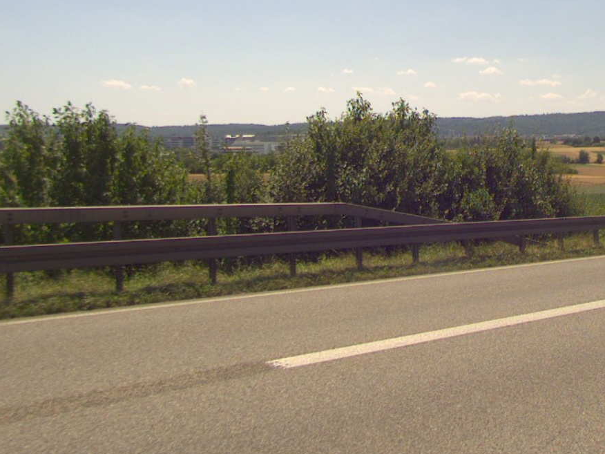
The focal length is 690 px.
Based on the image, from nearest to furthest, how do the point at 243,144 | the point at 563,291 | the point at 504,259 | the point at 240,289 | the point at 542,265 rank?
the point at 563,291
the point at 240,289
the point at 542,265
the point at 504,259
the point at 243,144

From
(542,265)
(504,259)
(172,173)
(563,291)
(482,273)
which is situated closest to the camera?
(563,291)

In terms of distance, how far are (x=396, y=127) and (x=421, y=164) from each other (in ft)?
4.28

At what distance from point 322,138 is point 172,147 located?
3114mm

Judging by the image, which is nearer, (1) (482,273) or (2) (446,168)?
(1) (482,273)

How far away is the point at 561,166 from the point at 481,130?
3.32m

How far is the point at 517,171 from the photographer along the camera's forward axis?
17.7m

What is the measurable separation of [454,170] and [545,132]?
419cm

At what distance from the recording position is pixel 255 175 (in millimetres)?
17111

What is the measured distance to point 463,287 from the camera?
965 centimetres

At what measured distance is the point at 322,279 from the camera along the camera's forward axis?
10660mm

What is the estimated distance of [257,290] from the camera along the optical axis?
9937 millimetres

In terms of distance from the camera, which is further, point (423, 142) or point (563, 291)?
point (423, 142)

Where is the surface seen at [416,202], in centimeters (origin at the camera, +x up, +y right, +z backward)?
(57, 271, -1610)

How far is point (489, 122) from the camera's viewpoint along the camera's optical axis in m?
18.1

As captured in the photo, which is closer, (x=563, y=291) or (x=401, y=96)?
(x=563, y=291)

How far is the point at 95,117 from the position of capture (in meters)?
13.2

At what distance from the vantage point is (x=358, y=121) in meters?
16.0

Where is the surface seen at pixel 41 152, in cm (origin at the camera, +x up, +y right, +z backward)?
(132, -459, -1325)

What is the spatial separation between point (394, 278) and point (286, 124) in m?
5.13

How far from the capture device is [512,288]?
9.40 meters

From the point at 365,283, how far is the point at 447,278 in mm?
1398

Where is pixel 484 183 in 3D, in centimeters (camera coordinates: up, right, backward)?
(113, 500, -1832)
